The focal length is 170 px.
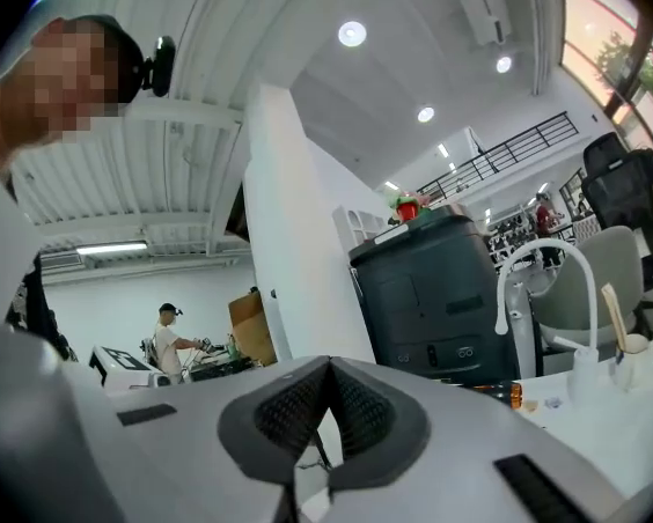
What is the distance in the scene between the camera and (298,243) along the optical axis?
0.641 meters

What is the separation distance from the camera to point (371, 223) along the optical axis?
2.462 m

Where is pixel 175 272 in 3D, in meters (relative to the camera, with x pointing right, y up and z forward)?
(-3.250, -0.197, 3.123)

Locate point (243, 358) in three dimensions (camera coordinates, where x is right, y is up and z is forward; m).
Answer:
(-0.779, -0.889, 1.416)

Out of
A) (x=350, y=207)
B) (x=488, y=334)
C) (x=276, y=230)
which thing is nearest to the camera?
(x=488, y=334)

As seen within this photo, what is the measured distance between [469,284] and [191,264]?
4.423 m

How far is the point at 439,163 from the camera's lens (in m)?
4.738

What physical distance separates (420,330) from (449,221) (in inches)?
15.89

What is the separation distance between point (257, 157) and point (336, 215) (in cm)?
137.2

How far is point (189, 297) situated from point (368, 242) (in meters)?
3.957

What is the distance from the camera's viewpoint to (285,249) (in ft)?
2.145

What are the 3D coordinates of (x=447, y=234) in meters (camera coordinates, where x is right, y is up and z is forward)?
(0.412, 0.098, 0.523)

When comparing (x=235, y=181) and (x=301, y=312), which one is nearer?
(x=301, y=312)

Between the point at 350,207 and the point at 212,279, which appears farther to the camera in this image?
the point at 212,279

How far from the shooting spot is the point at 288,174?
28.61 inches

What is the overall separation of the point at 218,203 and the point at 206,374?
213.0 cm

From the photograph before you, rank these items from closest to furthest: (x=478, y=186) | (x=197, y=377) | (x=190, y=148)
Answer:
(x=197, y=377) → (x=190, y=148) → (x=478, y=186)

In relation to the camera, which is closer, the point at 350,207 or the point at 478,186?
the point at 350,207

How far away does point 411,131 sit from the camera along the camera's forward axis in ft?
13.479

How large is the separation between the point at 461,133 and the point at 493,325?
20.567 ft

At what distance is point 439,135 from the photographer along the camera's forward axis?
161.10 inches

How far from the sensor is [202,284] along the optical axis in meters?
3.327

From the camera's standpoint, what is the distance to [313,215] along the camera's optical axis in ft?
2.363
